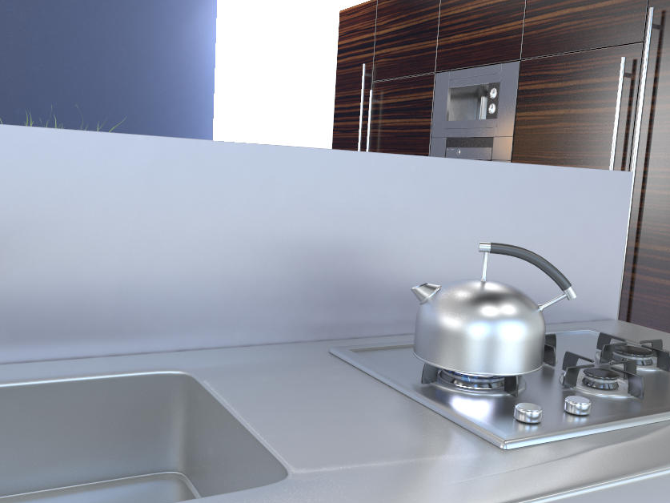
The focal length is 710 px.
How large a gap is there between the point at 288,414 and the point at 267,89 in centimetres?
650

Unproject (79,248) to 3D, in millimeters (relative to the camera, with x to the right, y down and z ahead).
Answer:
(-435, -4, 1227)

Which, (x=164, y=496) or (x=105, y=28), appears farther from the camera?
(x=105, y=28)

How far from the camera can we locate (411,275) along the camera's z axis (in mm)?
1550

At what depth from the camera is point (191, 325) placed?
1.34 m

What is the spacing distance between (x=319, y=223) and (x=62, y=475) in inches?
25.5

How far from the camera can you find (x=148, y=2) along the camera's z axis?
289 inches

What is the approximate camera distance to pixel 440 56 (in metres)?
4.50

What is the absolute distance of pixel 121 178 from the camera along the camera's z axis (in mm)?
1243

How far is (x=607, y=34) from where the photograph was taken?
10.9 feet

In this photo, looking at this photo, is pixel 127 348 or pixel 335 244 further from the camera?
pixel 335 244

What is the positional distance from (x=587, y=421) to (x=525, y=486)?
25 cm

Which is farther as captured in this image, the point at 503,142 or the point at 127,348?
the point at 503,142

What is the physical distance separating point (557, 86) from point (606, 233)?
201 cm

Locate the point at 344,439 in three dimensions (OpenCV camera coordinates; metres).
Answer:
(0.01, 0.25, 0.94)

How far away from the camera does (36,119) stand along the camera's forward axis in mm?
7013

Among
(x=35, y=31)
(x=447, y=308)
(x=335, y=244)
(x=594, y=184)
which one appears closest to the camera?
(x=447, y=308)

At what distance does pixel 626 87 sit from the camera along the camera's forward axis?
322 centimetres

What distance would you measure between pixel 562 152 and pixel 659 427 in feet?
8.95

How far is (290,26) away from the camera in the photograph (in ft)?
22.0

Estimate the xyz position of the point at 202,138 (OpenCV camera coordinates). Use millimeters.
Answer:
(-1437, -1225, 7774)

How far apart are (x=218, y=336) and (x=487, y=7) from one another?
333 cm

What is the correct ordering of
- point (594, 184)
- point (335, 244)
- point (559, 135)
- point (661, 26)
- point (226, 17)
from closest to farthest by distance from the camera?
1. point (335, 244)
2. point (594, 184)
3. point (661, 26)
4. point (559, 135)
5. point (226, 17)
